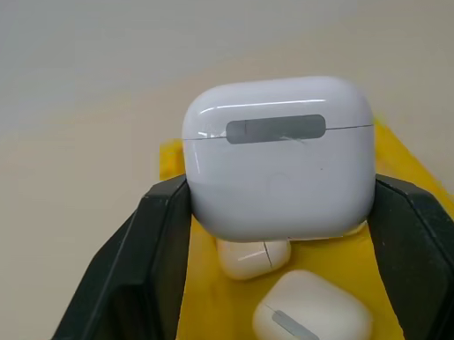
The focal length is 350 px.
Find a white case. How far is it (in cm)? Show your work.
Location: (278, 158)
Edges: (185, 165), (374, 154)
Apparent span = √((374 - 185)² + (165 - 154)²) = 189 px
True span ≈ 4.7 cm
Depth = focal length · true span / apparent span = 350 · 4.7 / 189 = 8.7 cm
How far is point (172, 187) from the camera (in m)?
0.088
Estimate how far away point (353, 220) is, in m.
0.086
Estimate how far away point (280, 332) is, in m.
0.149
